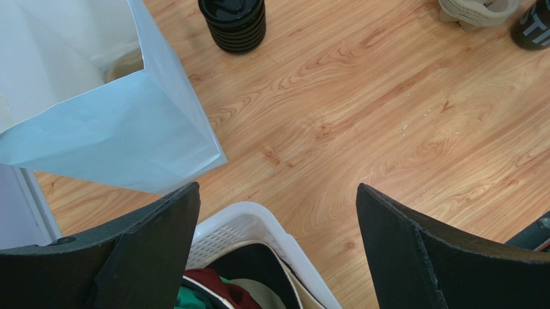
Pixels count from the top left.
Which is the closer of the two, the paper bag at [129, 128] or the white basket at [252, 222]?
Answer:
The paper bag.
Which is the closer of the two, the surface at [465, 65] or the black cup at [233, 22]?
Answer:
The black cup at [233, 22].
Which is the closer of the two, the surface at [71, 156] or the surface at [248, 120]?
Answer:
The surface at [71, 156].
